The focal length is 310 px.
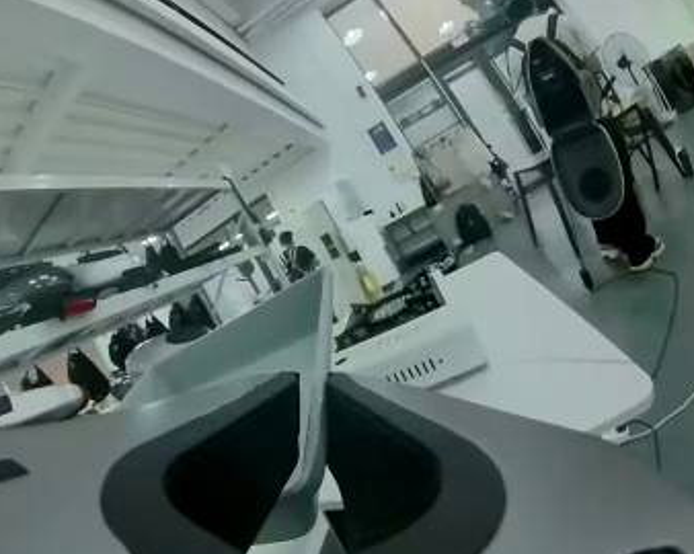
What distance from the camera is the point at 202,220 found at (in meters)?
5.00

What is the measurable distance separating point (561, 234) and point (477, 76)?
305.0 cm

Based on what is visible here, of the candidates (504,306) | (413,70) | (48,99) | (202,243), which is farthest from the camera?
(202,243)

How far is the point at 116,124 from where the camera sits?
1.84 meters

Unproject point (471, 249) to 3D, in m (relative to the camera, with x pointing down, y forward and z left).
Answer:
(-0.296, 3.587, -1.473)

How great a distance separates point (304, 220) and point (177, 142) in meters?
2.15

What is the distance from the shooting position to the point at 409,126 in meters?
4.32

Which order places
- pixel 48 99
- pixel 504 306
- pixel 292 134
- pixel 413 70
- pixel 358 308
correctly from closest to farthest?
1. pixel 504 306
2. pixel 358 308
3. pixel 48 99
4. pixel 292 134
5. pixel 413 70

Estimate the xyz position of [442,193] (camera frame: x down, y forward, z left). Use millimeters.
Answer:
(-1125, 4158, -1348)

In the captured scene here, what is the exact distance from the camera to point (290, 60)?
417.7 centimetres

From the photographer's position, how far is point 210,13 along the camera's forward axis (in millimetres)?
3292

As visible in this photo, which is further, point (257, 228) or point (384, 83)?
point (384, 83)

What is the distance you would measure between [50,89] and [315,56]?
4047 millimetres

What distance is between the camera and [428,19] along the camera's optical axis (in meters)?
3.84

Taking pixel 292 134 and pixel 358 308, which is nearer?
pixel 358 308

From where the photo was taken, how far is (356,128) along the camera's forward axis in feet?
13.90

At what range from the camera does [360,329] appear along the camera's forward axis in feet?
2.04

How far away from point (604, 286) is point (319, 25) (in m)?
5.10

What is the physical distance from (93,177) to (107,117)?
147.7 centimetres

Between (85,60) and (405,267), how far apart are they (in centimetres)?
411.6

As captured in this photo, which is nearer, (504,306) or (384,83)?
(504,306)

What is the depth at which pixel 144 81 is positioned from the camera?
4.586 ft

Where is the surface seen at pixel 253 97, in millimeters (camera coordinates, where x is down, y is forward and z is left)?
(-1539, 2314, 803)
